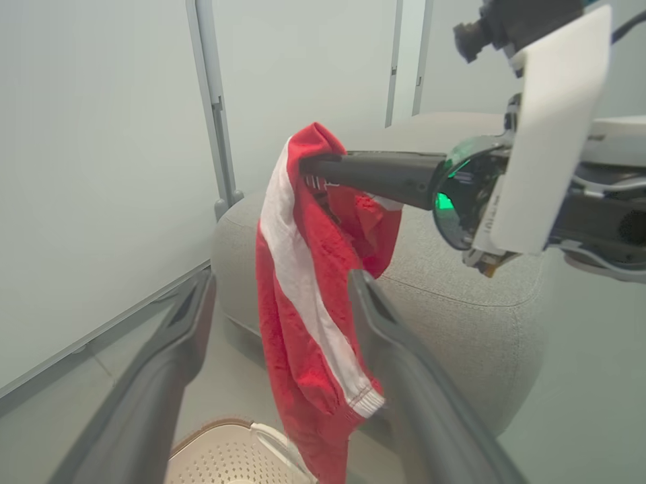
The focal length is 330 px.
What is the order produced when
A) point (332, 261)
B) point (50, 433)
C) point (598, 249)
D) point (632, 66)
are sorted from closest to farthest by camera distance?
point (598, 249) → point (332, 261) → point (50, 433) → point (632, 66)

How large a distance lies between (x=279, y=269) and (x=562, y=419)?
71.6 cm

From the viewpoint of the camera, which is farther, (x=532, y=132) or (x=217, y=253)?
(x=217, y=253)

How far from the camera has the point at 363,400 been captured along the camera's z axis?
22.1 centimetres

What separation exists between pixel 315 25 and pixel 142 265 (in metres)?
0.88

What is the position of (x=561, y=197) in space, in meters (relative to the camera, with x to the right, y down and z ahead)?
(0.085, -0.016, 0.126)

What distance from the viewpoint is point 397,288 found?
1.449 feet

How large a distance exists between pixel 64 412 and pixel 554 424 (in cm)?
96.8

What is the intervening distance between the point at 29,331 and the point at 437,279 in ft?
2.50

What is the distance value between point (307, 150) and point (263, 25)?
0.88 m

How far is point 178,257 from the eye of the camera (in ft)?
2.84

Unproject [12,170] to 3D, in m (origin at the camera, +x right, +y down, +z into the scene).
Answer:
(-0.534, -0.126, 0.504)

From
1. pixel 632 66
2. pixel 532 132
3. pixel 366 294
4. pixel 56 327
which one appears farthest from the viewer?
pixel 632 66

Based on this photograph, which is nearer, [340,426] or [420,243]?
[340,426]

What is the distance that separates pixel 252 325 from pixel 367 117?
115.0 centimetres

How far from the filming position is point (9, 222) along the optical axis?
1.692 feet

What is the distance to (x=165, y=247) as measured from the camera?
2.686ft

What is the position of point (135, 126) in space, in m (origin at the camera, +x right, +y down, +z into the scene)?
(-0.401, -0.250, 0.674)

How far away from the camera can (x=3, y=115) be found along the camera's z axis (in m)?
0.47

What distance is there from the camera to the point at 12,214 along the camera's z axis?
20.36 inches

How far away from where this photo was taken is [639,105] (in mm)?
1151

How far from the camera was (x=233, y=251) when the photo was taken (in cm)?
59.6
